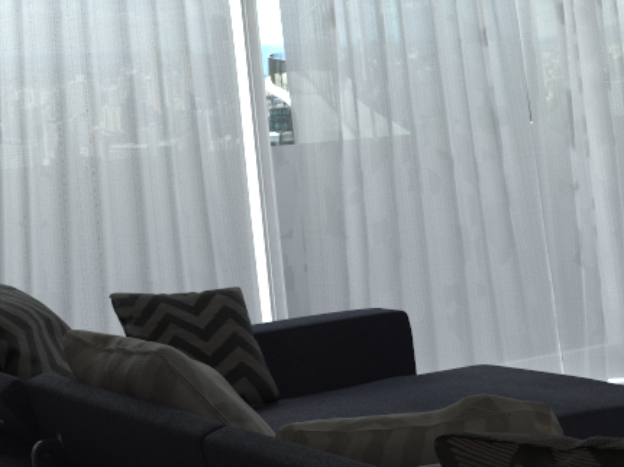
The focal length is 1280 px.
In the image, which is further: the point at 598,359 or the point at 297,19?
the point at 598,359

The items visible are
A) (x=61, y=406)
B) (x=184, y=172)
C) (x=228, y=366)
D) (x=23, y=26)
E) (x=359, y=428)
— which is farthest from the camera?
(x=184, y=172)

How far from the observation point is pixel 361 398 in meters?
3.69

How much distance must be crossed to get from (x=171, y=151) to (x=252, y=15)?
2.12ft

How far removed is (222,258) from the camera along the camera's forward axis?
4.63m

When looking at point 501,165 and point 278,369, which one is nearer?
point 278,369

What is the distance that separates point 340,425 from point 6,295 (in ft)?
5.40

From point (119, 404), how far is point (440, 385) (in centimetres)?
172

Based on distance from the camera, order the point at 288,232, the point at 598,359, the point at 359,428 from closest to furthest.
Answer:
the point at 359,428 → the point at 288,232 → the point at 598,359

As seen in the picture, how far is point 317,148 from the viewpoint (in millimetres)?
4787

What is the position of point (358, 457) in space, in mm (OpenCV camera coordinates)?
(60, 303, 1862)

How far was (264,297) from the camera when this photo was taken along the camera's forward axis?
482 centimetres

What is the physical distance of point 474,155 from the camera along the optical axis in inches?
201

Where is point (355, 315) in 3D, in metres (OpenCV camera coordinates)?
(0.13, 0.25, 4.14)

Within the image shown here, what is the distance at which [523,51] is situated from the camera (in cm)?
527

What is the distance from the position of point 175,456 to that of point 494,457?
73 centimetres

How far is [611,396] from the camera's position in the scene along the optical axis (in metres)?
3.64

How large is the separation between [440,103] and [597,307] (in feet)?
3.60

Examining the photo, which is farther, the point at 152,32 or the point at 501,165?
the point at 501,165

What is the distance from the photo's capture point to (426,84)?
5.02 meters

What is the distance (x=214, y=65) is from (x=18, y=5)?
775 mm

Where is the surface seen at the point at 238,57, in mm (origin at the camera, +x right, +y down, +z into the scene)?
(-273, -655, 4764)

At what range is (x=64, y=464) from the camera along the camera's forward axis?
2.61 m
